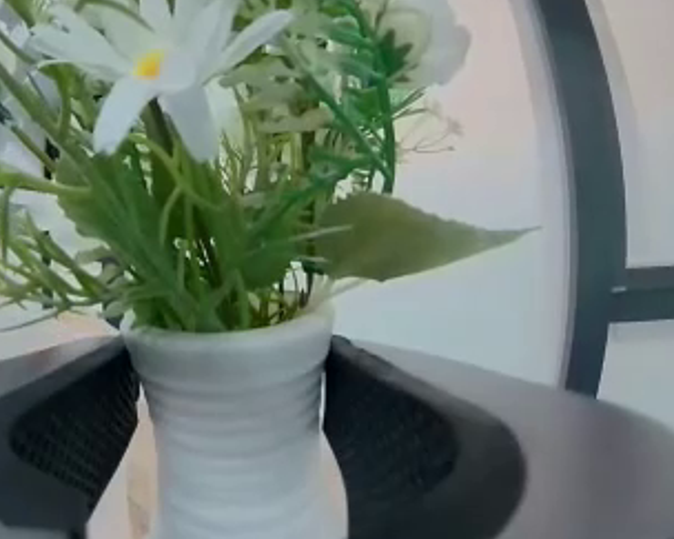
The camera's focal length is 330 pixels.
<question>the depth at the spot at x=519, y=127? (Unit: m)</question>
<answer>0.724</answer>
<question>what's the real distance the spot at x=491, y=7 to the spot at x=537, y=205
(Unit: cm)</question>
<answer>48.6</answer>
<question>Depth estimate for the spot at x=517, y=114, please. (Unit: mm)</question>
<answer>720</answer>
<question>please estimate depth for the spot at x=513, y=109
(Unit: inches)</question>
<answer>28.4</answer>
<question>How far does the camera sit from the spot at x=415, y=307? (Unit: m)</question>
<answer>0.883</answer>
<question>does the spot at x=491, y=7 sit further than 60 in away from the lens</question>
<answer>no</answer>
